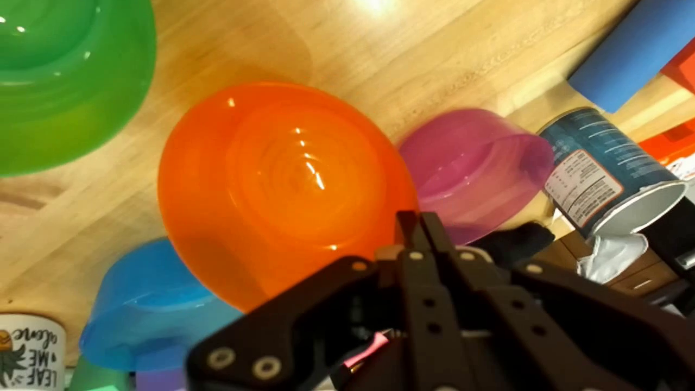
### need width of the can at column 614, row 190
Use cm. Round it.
7 cm

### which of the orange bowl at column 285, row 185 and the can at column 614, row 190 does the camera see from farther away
the can

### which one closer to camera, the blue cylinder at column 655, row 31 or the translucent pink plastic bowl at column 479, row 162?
the blue cylinder

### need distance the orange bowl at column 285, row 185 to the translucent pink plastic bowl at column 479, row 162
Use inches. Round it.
7 in

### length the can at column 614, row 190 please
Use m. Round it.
0.11 m

